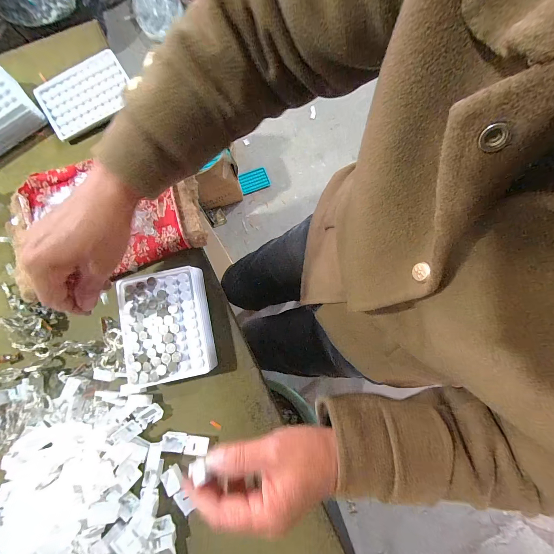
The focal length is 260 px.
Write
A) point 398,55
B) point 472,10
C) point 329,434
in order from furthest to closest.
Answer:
1. point 329,434
2. point 398,55
3. point 472,10

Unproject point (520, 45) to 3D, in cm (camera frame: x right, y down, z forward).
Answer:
(8.7, -8.3, 9.2)

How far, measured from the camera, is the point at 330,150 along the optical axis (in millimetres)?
1139

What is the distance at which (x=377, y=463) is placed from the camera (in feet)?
0.72

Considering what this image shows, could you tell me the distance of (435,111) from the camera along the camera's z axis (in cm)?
15.4

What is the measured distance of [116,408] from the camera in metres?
0.31

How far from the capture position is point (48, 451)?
0.28 meters

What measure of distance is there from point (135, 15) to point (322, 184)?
1212mm

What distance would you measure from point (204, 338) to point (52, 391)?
0.661ft

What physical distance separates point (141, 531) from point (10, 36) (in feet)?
6.56

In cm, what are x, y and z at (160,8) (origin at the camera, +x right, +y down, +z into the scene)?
(-53.7, -123.2, 118.8)

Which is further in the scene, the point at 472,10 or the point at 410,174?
the point at 410,174

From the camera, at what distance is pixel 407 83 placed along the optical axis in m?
0.15

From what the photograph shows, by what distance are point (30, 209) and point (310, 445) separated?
43.7cm

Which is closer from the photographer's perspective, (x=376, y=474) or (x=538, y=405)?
(x=538, y=405)

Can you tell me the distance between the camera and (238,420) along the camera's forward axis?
1.054 feet

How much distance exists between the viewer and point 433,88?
0.15 metres

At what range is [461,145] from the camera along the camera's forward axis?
0.11 metres

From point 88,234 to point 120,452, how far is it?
24.7 centimetres

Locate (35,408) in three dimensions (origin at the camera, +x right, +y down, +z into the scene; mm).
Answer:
(-280, 152, 300)

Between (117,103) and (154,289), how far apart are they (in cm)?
28.9

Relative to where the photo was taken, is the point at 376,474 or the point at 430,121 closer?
the point at 430,121

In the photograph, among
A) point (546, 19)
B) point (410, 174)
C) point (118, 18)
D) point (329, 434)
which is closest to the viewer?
point (546, 19)
